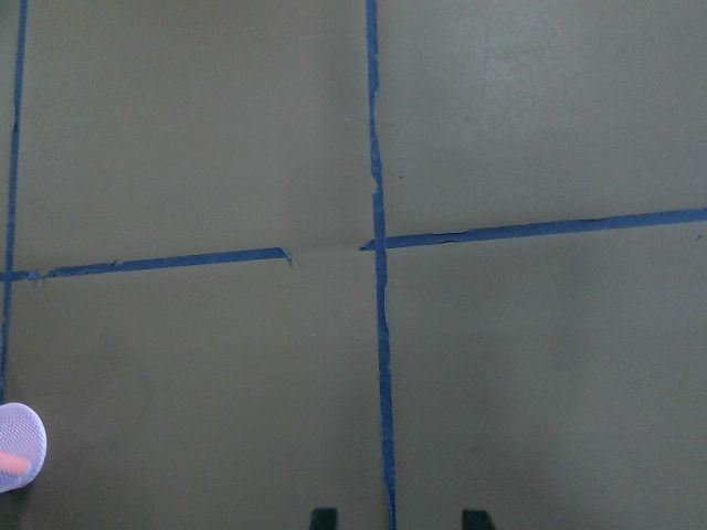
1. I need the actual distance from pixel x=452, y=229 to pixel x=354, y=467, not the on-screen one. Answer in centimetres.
21.3cm.
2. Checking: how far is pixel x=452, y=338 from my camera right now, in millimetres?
414mm.
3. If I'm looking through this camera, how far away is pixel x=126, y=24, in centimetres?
53.7cm.
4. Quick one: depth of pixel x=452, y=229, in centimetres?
42.6cm.
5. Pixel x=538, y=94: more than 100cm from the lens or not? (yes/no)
No.
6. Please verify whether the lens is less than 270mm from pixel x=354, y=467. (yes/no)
No.
